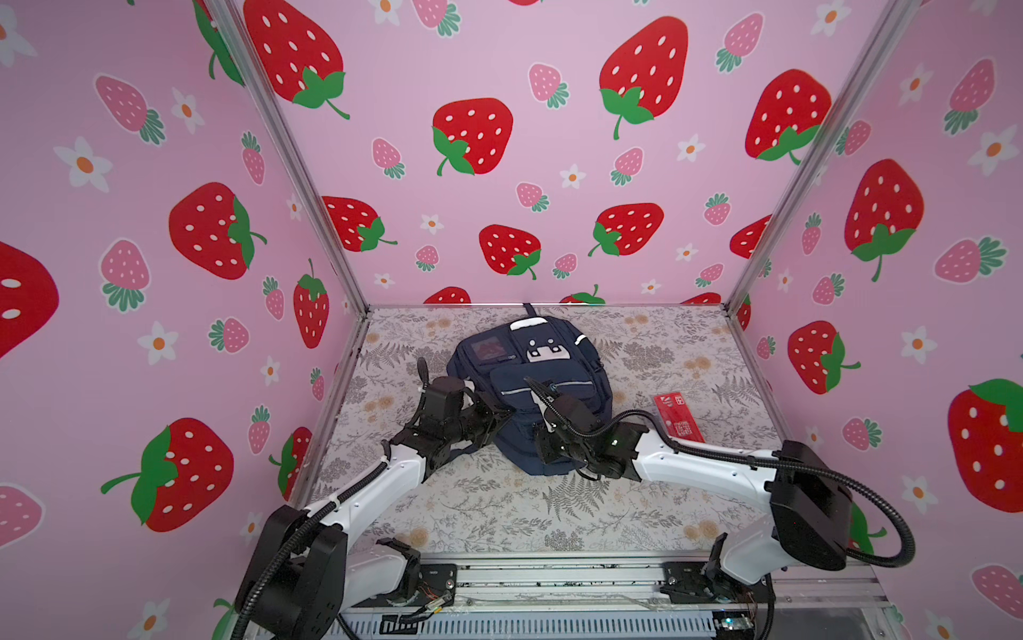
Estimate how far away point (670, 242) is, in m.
1.115
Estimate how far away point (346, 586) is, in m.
0.484
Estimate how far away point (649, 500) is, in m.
0.864
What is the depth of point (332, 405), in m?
1.068
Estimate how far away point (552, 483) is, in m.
0.887
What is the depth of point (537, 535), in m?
0.815
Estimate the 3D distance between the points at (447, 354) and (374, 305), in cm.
35.2
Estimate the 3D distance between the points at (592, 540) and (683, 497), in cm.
22.7
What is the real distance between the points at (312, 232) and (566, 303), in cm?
75.9
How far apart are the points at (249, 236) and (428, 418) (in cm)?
53.3
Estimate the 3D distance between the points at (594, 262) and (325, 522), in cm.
94.8
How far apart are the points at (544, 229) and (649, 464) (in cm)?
72.2
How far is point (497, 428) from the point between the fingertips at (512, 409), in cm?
7.1
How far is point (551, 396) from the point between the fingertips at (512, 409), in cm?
15.2
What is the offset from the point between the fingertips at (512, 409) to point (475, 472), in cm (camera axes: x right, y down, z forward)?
-9.0, 15.5, 5.7
